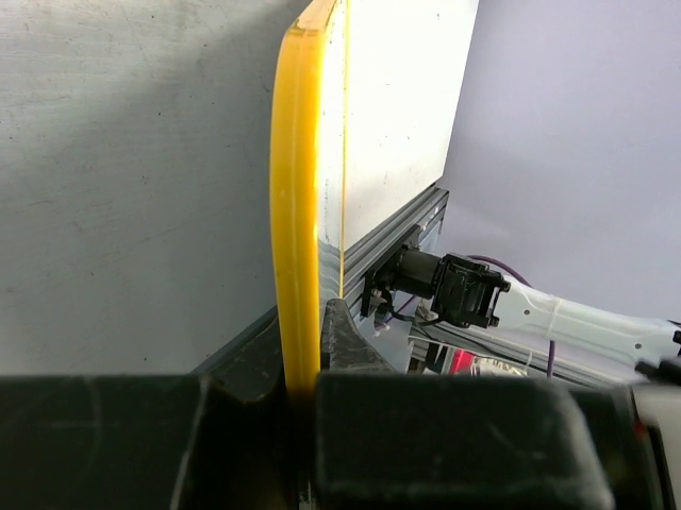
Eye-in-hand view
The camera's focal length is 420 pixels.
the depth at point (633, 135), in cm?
approx. 64.5 cm
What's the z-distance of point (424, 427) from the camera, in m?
approx. 0.032 m
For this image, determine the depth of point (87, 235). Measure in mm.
approx. 162 mm
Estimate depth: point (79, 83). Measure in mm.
approx. 143 mm
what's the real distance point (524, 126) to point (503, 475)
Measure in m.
approx. 0.789 m
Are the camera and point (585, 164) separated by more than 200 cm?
no
